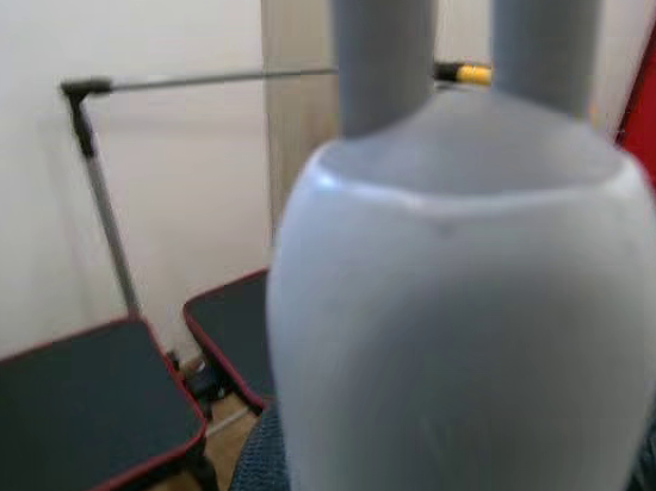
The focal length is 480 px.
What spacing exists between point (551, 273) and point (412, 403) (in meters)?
0.019

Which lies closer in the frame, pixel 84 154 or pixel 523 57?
pixel 523 57

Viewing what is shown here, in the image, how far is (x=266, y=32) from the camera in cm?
102.8

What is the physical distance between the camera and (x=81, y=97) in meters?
0.766

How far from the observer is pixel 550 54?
0.055 m

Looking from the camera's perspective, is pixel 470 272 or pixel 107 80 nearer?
pixel 470 272

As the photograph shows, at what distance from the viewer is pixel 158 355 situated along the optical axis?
696 mm

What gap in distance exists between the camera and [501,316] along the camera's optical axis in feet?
0.153

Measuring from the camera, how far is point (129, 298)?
0.901 metres

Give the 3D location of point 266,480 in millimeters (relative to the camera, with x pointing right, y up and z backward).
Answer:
(-9, -34, -70)

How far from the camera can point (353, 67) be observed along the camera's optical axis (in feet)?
0.198

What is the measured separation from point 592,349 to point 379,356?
0.070ft

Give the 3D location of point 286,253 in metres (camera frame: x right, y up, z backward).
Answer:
(-0.005, -0.001, -0.057)

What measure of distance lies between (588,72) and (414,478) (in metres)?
0.054

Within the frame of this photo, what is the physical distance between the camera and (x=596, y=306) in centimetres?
4.7

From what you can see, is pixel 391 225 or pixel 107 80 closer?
pixel 391 225

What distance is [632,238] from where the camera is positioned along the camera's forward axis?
0.050 metres

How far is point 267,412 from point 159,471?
0.539 metres

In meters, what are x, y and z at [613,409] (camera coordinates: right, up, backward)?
(0.031, -0.017, -0.051)

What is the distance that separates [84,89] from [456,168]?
2.799 feet
